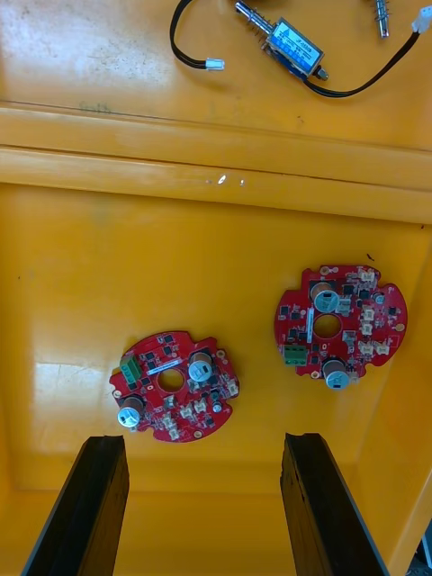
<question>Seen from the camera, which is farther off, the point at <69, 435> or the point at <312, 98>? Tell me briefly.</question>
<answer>The point at <69, 435> is further away.</answer>
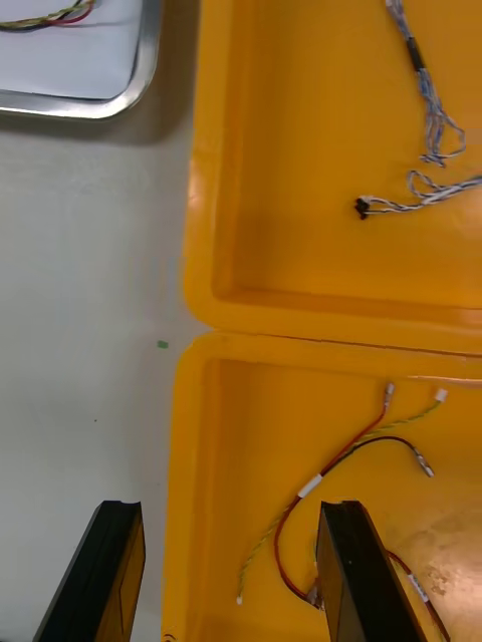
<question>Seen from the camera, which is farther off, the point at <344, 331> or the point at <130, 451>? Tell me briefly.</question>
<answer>The point at <130, 451> is further away.</answer>
